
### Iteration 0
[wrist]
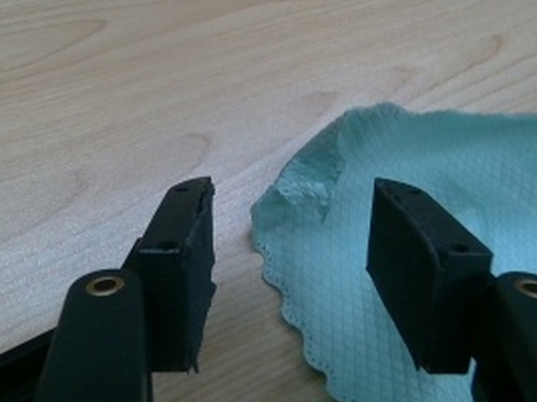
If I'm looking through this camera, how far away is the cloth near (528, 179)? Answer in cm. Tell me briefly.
Approximately 14.5 cm.
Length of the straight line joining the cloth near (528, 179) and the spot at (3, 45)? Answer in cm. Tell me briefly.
Close to 18.9 cm.
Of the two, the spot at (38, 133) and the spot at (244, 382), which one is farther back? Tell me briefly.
the spot at (38, 133)

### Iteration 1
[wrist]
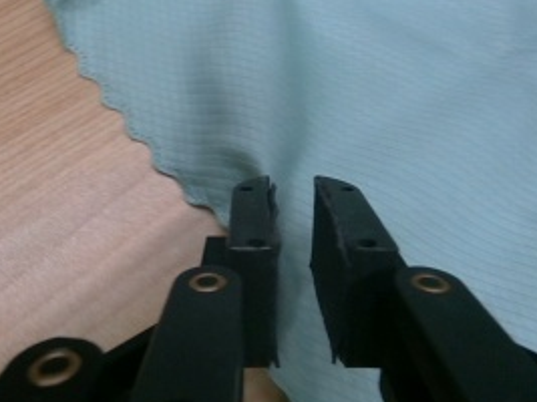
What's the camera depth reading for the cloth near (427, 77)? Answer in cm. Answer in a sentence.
That's 13.6 cm.

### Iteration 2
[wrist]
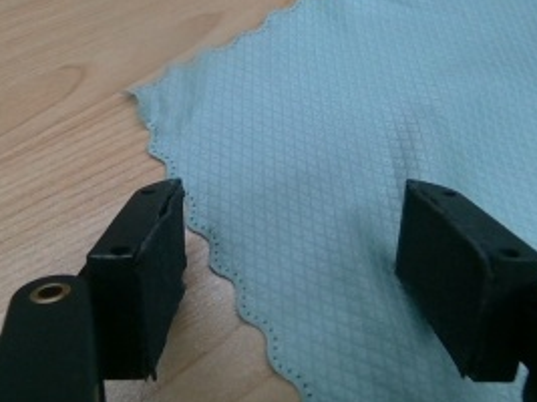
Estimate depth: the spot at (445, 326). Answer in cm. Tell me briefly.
Roughly 7.8 cm from the viewpoint.
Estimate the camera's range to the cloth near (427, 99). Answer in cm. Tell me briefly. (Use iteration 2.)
Roughly 13.7 cm.

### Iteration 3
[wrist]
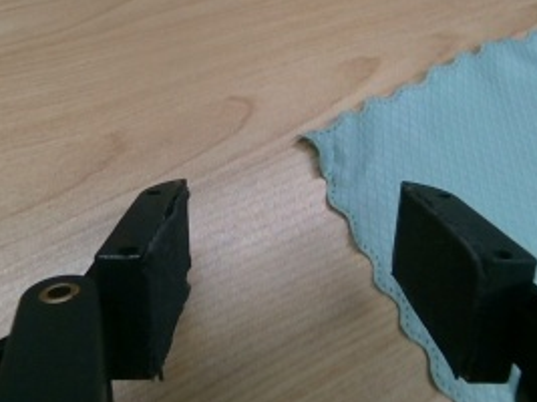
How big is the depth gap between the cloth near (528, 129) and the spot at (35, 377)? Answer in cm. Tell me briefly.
Around 10.1 cm, I think.
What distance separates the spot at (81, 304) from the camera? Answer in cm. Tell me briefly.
6.2 cm from the camera.
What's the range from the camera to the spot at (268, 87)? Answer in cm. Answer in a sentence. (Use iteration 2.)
I'd say 13.7 cm.
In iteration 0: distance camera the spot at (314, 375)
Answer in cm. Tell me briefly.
About 11.8 cm.
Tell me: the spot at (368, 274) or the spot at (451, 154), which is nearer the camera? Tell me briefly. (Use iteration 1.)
Should be the spot at (368, 274).
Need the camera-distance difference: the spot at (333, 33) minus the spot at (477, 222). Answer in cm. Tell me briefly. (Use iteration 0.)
Around 3.8 cm deeper.
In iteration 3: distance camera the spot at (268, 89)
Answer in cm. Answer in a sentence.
It's about 14.5 cm away.
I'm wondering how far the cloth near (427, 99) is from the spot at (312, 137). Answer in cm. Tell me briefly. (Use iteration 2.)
4.0 cm or so.
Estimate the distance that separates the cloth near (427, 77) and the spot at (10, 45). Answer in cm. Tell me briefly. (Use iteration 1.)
About 13.1 cm apart.
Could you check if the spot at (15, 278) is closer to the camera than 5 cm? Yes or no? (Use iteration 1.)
No
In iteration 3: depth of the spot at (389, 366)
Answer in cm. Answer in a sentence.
The depth is 10.9 cm.
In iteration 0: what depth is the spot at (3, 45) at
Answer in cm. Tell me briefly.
15.4 cm or so.
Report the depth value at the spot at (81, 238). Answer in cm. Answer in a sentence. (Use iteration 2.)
That's 11.0 cm.
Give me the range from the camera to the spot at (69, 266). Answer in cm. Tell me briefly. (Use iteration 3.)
11.0 cm, roughly.
